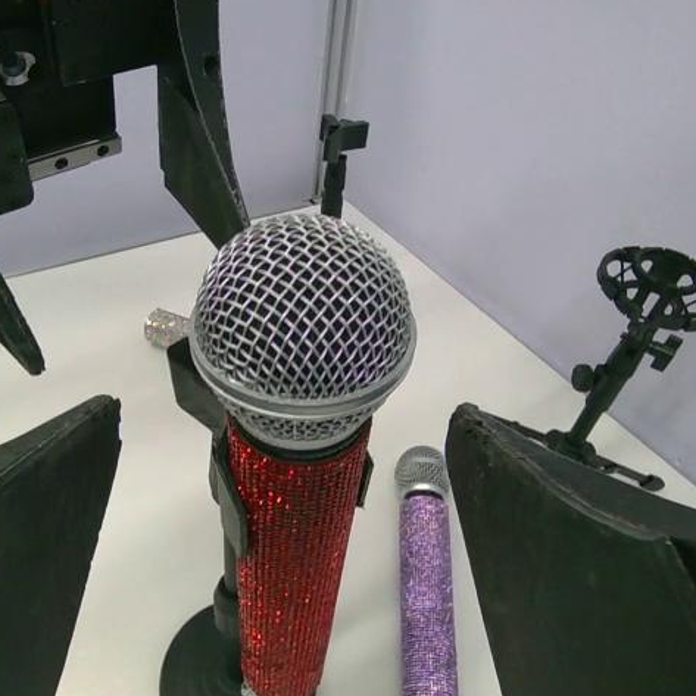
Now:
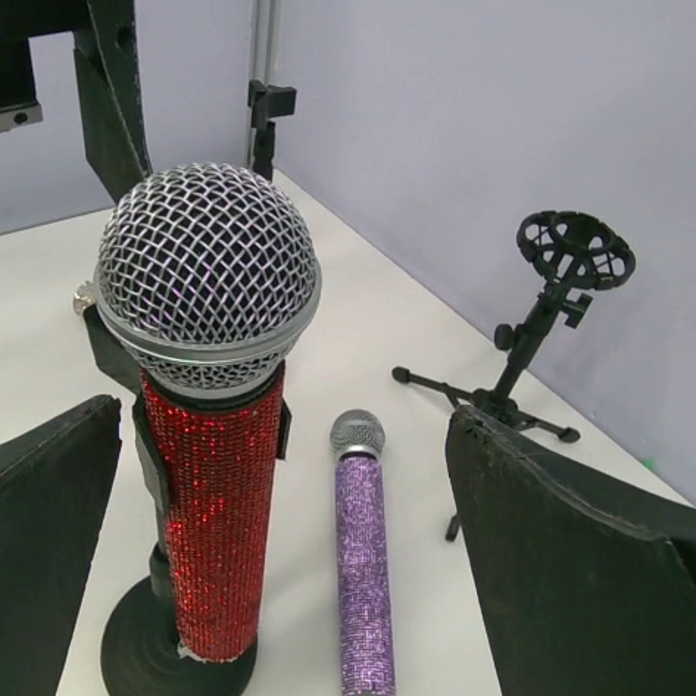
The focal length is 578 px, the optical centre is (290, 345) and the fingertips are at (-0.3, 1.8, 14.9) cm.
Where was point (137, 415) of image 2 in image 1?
[220, 459]
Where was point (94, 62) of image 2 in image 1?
[183, 90]
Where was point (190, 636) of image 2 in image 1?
[255, 678]
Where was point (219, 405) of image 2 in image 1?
[306, 456]
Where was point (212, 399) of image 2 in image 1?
[299, 450]
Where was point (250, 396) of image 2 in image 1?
[338, 448]
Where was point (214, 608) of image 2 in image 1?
[282, 653]
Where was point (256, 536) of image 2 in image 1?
[330, 584]
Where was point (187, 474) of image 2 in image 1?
[268, 521]
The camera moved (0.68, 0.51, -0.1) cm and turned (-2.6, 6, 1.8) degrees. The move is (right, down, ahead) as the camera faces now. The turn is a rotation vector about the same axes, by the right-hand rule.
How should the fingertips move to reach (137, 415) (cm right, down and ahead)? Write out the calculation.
Match in image 1: (220, 459)
Lens distortion: small
Corrected for the turn = (220, 459) rotated by (2.6, -6, -1.8) degrees = (162, 437)
Parallax in x = 162 - 137 = 25 px
Pixels from centre = 162 - 290 = -128 px
Depth = (focal length · move right - pixels from centre · move ahead) / parallax = (578 · 0.68 - (-128) · (-0.1)) / 25 = (393.04 - 12.8) / 25 = 380.24 / 25 = 15.2 cm
Right of the camera = (x - centre x) · depth / focal length = (137 - 290) · 15.2 / 578 = -4.0 cm
Down from the camera = (y - centre y) · depth / focal length = (415 - 345) · 15.2 / 578 = 1.8 cm
From the fingertips = (right, down, depth) - fingertips = (-4.0, 1.8, 15.2) - (-0.3, 1.8, 14.9) = (-3.7, 0.0, 0.3) cm
Between the fingers? maybe
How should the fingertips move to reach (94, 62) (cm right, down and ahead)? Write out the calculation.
Match in image 1: (183, 90)
Lens distortion: too large to triangulate
Depth ≈ 21.5 cm
Right of the camera = (x - centre x) · depth / focal length = (94 - 290) · 21.5 / 578 = -7.3 cm
Down from the camera = (y - centre y) · depth / focal length = (62 - 345) · 21.5 / 578 = -10.5 cm
From the fingertips = (right, down, depth) - fingertips = (-7.3, -10.5, 21.5) - (-0.3, 1.8, 14.9) = (-7.0, -12.3, 6.6) cm
Between the fingers? no
